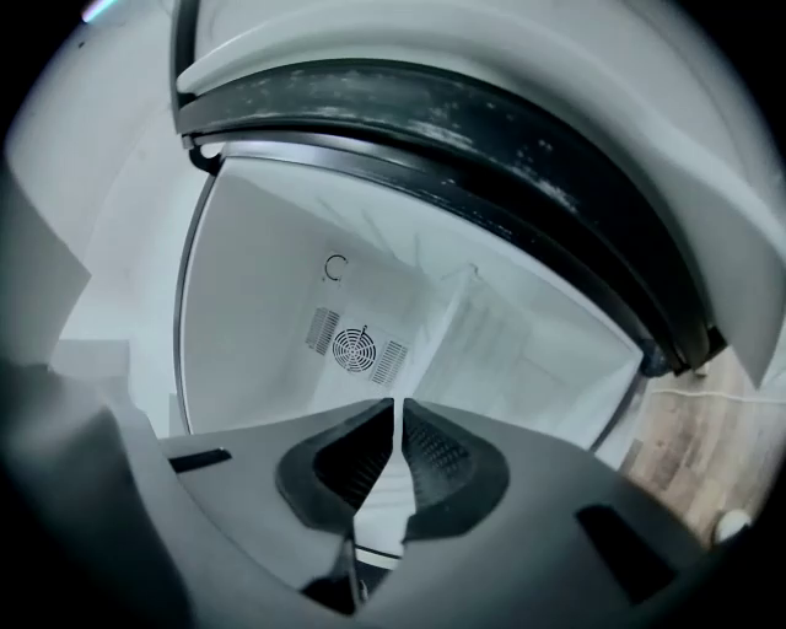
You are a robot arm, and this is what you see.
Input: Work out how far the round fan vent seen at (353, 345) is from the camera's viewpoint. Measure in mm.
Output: 318mm.
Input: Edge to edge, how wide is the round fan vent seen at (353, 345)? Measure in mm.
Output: It's about 77mm across.
